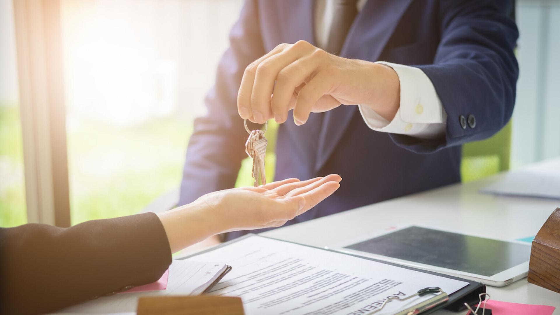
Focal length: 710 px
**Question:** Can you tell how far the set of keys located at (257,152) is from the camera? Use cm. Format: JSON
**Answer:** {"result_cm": 83.7}

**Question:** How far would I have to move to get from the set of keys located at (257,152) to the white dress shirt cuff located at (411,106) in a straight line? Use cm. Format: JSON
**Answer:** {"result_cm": 23.8}

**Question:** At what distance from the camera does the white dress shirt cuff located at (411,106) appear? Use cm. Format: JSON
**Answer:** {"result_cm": 94.9}

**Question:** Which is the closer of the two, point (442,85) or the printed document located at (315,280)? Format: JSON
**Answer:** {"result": "printed document located at (315,280)"}

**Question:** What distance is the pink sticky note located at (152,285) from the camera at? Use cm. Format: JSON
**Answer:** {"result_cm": 69.7}

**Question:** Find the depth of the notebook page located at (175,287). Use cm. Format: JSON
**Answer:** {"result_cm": 69.2}

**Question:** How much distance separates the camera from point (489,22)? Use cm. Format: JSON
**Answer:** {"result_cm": 119.5}

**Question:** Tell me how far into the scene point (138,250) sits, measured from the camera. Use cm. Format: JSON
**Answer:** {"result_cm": 66.8}

